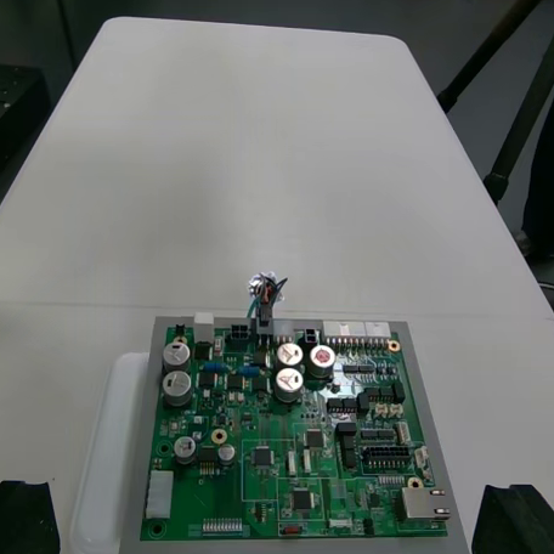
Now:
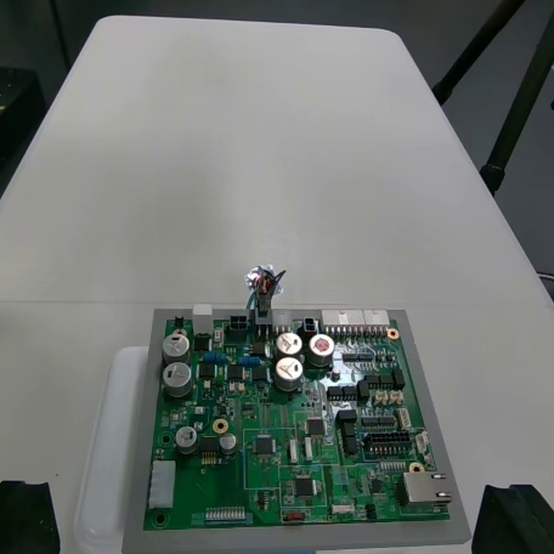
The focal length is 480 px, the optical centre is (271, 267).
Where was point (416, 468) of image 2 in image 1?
[414, 483]
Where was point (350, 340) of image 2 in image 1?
[351, 352]
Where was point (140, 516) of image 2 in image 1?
[137, 526]
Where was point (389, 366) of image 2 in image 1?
[389, 378]
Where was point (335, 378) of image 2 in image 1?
[335, 390]
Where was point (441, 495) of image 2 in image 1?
[439, 511]
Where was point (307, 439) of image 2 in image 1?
[306, 451]
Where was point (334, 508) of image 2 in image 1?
[332, 522]
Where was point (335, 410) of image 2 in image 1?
[335, 422]
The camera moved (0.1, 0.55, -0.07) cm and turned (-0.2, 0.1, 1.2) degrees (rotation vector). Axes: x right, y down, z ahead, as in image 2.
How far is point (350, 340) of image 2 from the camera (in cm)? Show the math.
Match in image 1: (351, 352)
Lens distortion: small
Corrected for the turn = (351, 352) rotated by (0.2, -0.1, -1.2) degrees = (352, 349)
Disparity in y = 349 − 340 = 9 px, too small to triangulate
Depth by eye ≈ 34.8 cm
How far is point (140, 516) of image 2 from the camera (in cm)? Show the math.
Match in image 1: (137, 526)
Lens distortion: small
Corrected for the turn = (137, 526) rotated by (0.2, -0.1, -1.2) degrees = (142, 527)
Disparity in y = 527 − 516 = 11 px
Pixels from centre = 527 − 267 = 260 px
Depth = (focal length × move down − pixels from centre × move ahead) / disparity = (480 × 0.55 − 260 × (-0.07)) / 11 = (264 − (-18.2)) / 11 = 282.2 / 11 = 25.7 cm
